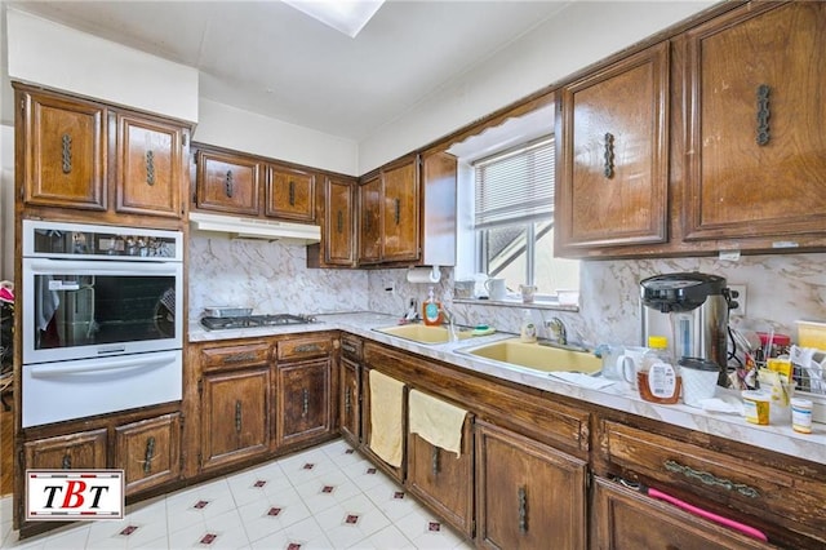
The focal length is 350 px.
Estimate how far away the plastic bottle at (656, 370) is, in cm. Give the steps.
Opposite edges: (659, 335), (658, 403)
Physical span ≈ 20.6 cm
Span in the image = √((659 − 658)² + (403 − 335)²) = 68 px
Depth = focal length × physical span ÷ span in the image = 350 × 20.6 ÷ 68 = 106.0 cm
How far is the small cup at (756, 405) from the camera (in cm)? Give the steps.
Opposite edges: (756, 390), (756, 424)
Physical span ≈ 8.9 cm
Span in the image = 424 − 390 = 34 px
Depth = focal length × physical span ÷ span in the image = 350 × 8.9 ÷ 34 = 91.6 cm
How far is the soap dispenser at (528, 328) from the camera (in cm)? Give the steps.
Opposite edges: (528, 309), (528, 342)
Physical span ≈ 19.1 cm
Span in the image = 342 − 309 = 33 px
Depth = focal length × physical span ÷ span in the image = 350 × 19.1 ÷ 33 = 202.6 cm
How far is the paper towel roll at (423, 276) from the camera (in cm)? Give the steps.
Opposite edges: (406, 275), (441, 275)
Physical span ≈ 27.3 cm
Span in the image = 441 − 406 = 35 px
Depth = focal length × physical span ÷ span in the image = 350 × 27.3 ÷ 35 = 273.0 cm
